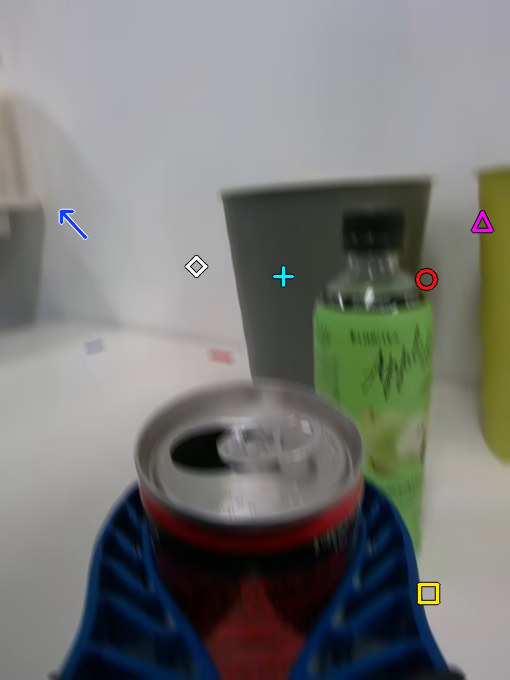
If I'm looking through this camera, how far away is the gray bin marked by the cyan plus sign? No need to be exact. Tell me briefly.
That's 35 centimeters.
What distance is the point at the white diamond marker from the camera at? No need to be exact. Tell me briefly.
Maybe 68 centimeters.
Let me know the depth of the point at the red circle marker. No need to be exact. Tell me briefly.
48 centimeters from the camera.
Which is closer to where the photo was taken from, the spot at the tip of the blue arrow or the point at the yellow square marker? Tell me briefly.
The point at the yellow square marker.
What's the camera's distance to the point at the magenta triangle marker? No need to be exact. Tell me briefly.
That's 31 centimeters.
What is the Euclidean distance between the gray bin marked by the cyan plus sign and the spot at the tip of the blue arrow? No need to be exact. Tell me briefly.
About 69 centimeters apart.
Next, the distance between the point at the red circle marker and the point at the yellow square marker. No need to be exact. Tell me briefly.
~34 centimeters
